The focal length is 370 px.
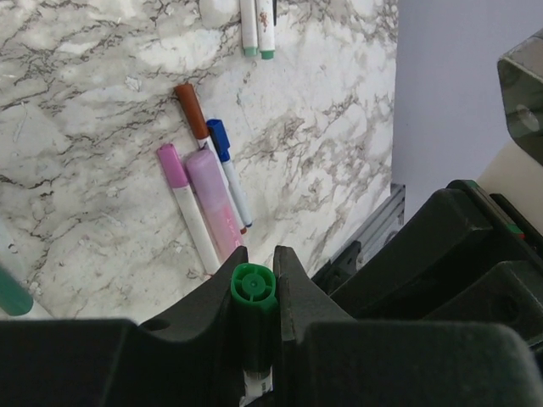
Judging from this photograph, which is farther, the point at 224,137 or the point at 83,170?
the point at 224,137

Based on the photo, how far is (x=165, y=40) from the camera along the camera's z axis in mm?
241

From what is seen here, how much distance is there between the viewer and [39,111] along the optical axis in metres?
0.190

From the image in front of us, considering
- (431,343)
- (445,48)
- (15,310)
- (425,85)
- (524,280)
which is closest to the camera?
(431,343)

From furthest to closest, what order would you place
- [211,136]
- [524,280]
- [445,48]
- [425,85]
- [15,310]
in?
[425,85]
[445,48]
[211,136]
[15,310]
[524,280]

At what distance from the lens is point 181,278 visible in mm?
293

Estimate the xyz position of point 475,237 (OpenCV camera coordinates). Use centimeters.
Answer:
(6.6, 1.1, 11.7)

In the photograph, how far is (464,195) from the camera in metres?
0.126

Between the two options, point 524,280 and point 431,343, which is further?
point 524,280

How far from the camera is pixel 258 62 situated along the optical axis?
32.1 centimetres

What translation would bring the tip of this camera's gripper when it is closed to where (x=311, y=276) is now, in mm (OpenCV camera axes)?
(58, 78, 340)

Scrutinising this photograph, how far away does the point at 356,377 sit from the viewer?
0.100 ft

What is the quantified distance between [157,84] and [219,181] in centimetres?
8.0

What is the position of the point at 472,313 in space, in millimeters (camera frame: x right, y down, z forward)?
(61, 33, 108)

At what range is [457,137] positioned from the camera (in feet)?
2.049

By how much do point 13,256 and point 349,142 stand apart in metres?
0.413

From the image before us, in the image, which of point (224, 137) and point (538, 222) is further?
point (224, 137)

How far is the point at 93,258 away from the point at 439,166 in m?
0.614

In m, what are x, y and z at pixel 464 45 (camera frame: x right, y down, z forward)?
(0.300, -0.246, 0.563)

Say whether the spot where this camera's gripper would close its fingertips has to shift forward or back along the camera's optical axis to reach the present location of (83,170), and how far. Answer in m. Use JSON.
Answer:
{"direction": "forward", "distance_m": 0.065}

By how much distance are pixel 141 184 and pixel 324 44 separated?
270 mm

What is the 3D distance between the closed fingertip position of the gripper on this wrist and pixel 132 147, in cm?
13.4

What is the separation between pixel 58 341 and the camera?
0.033 m

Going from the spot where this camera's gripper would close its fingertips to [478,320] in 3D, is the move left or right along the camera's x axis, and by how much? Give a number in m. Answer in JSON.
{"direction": "right", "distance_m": 0.065}

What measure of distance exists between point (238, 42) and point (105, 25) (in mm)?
115

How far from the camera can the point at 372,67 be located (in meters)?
0.522

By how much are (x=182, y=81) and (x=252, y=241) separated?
0.540 feet
